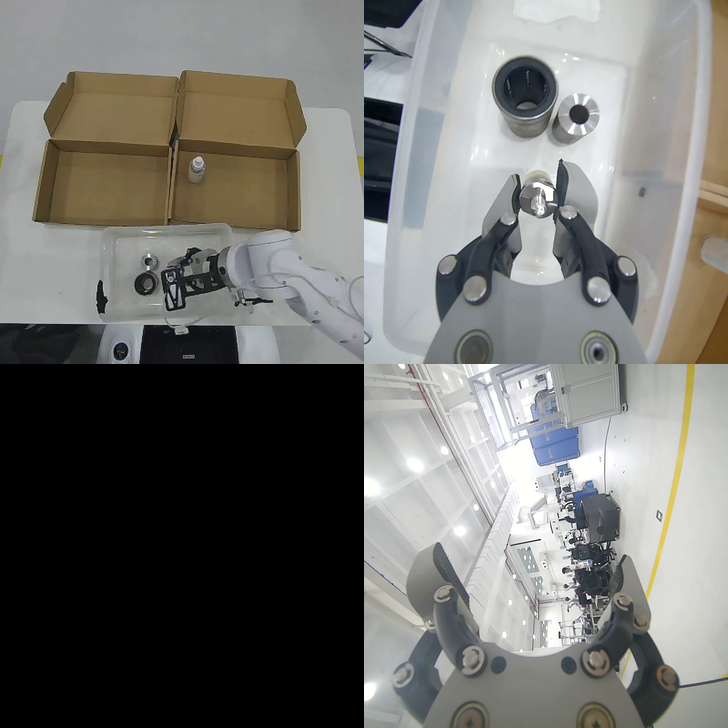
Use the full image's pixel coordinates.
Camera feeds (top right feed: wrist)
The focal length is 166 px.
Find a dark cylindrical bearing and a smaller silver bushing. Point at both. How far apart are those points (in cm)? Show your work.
Dark cylindrical bearing: at (525, 99), depth ≈ 18.2 cm
Smaller silver bushing: at (576, 118), depth ≈ 15.7 cm
Gap in the image plane ≈ 6.0 cm
Depth gap = 18.2 - 15.7 = 2.5 cm
Total distance = √(gap in the image plane² + depth gap²) = √(6.0² + 2.5²) = 6.5 cm
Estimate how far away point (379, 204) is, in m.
0.457
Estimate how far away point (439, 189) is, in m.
0.196
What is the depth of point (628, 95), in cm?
19.8
